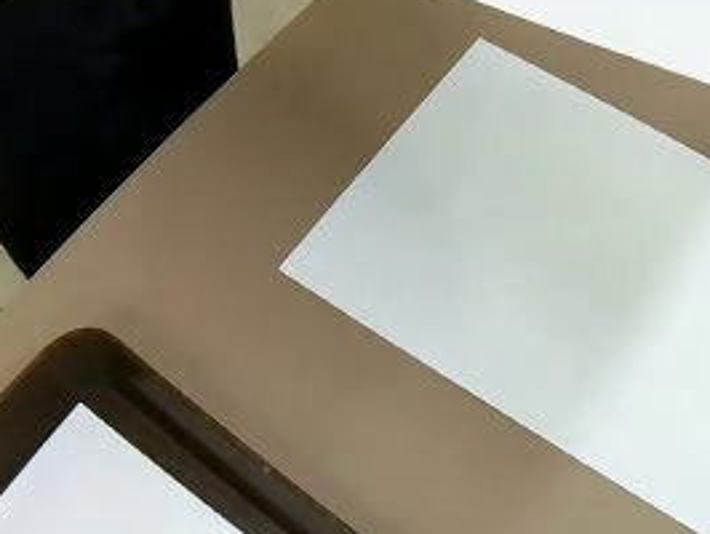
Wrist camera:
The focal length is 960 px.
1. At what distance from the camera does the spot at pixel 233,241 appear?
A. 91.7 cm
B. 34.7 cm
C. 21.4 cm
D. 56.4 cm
D.
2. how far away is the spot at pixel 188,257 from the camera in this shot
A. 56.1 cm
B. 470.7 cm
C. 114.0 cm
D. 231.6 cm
A.
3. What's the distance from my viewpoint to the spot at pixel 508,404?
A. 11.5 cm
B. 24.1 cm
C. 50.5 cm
C.
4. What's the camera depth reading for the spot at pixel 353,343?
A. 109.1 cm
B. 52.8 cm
B.
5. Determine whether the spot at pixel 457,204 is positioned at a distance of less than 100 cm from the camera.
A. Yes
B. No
A.
